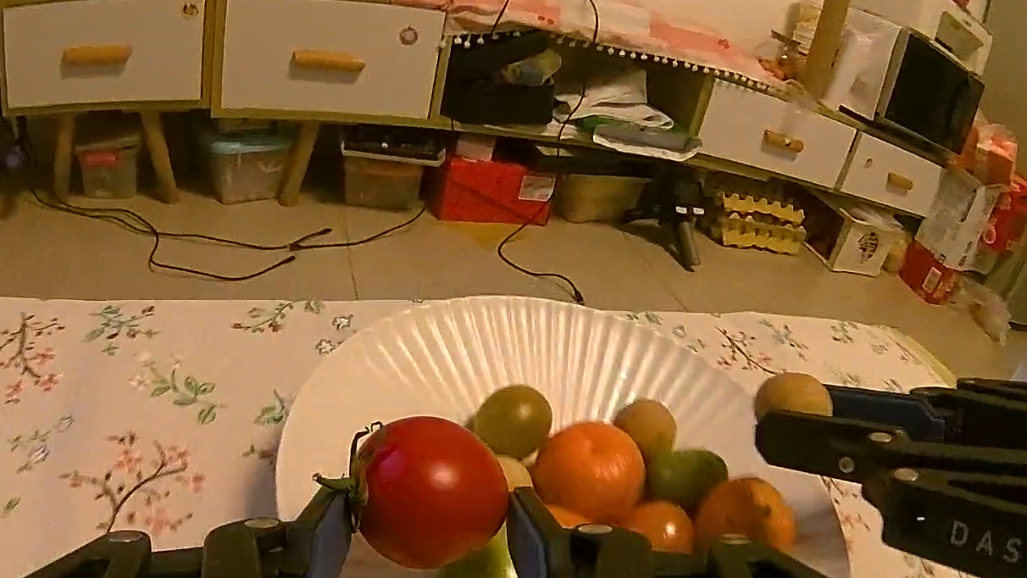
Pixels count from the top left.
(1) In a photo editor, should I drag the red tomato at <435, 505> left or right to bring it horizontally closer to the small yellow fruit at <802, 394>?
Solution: right
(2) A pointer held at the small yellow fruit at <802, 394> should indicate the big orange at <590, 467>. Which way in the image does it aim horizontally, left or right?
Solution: left
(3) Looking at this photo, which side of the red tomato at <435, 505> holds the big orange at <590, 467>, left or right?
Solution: right
